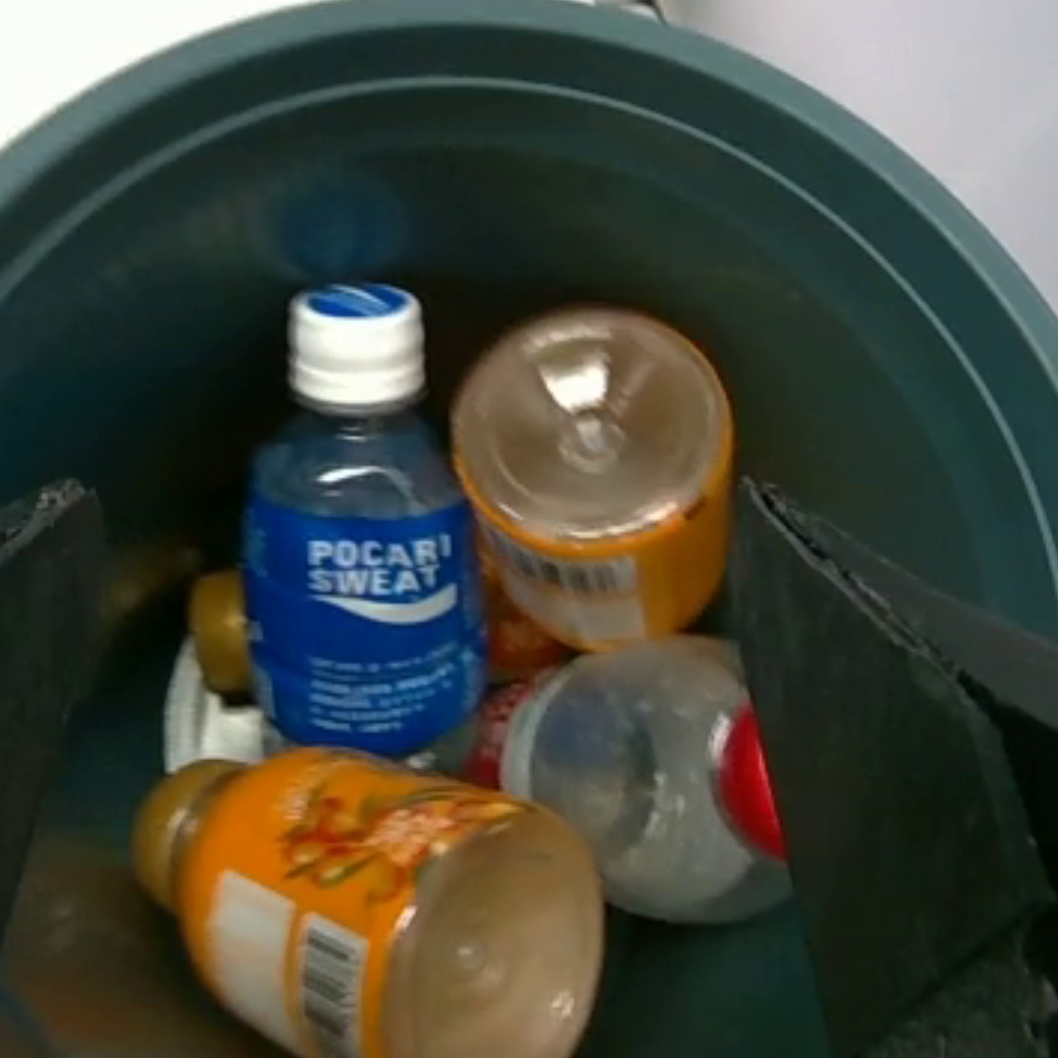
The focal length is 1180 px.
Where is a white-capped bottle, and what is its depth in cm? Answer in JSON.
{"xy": [360, 545], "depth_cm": 27.2}
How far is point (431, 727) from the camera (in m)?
0.288
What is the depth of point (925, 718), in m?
0.088
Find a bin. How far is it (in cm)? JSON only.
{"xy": [945, 366], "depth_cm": 22.9}
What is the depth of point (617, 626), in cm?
27.2
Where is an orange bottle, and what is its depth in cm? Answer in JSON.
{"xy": [590, 470], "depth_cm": 25.8}
